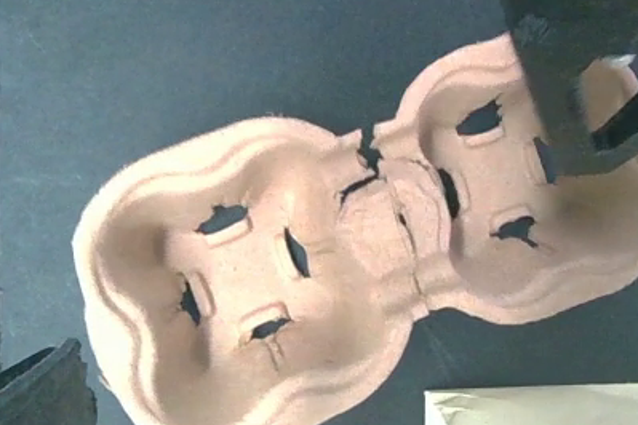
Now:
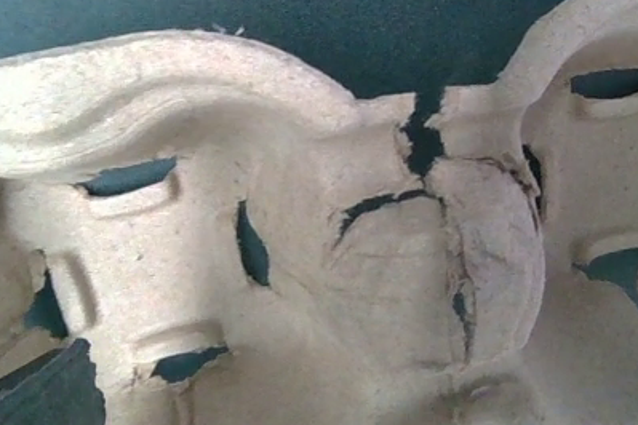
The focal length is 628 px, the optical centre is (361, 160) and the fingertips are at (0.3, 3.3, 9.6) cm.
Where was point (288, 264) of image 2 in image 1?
[318, 243]
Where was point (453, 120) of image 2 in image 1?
[381, 139]
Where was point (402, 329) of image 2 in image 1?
[378, 239]
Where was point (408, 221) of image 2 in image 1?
[370, 189]
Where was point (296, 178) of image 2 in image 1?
[314, 191]
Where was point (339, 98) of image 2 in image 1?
[327, 135]
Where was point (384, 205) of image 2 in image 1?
[358, 187]
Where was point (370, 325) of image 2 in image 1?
[363, 242]
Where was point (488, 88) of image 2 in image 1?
[393, 121]
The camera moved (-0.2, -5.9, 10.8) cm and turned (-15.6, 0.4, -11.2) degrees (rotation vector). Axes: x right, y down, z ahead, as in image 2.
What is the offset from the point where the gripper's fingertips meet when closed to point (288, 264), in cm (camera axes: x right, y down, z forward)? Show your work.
In image 1: (318, 243)
Lens distortion: small
With the camera's turn undone = (318, 243) rotated by (15.6, -0.4, 11.2) degrees = (315, 62)
Disparity in y = 62 − 264 = -202 px
Pixels from centre = 62 − 160 = -98 px
Depth = (focal length × move down − pixels from centre × move ahead) ÷ disparity = (628 × (-5.9) − (-98) × 10.8) ÷ (-202) = (-3705.2 − (-1058.4)) ÷ (-202) = -2646.8 ÷ (-202) = 13.1 cm
Right of the camera = (x − centre x) × depth ÷ focal length = (288 − 361) × 13.1 ÷ 628 = -1.5 cm
Down from the camera = (y − centre y) × depth ÷ focal length = (264 − 160) × 13.1 ÷ 628 = 2.2 cm
Offset = (right, down, depth) − fingertips = (-1.5, 2.2, 13.1) − (0.3, 3.3, 9.6) = (-1.8, -1.1, 3.5) cm
Would the fingertips close on that exact spot? no
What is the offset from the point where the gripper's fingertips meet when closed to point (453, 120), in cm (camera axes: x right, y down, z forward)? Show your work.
In image 1: (381, 139)
Lens distortion: small
With the camera's turn undone = (381, 139) rotated by (15.6, -0.4, 11.2) degrees = (399, -33)
Disparity in y = -33 − 120 = -153 px
Pixels from centre = -33 − 160 = -193 px
Depth = (focal length × move down − pixels from centre × move ahead) ÷ disparity = (628 × (-5.9) − (-193) × 10.8) ÷ (-153) = (-3705.2 − (-2084.4)) ÷ (-153) = -1620.8 ÷ (-153) = 10.6 cm
Right of the camera = (x − centre x) × depth ÷ focal length = (453 − 361) × 10.6 ÷ 628 = 1.6 cm
Down from the camera = (y − centre y) × depth ÷ focal length = (120 − 160) × 10.6 ÷ 628 = -0.7 cm
Offset = (right, down, depth) − fingertips = (1.6, -0.7, 10.6) − (0.3, 3.3, 9.6) = (1.3, -4.0, 1.0) cm
Would the fingertips close on that exact spot? no
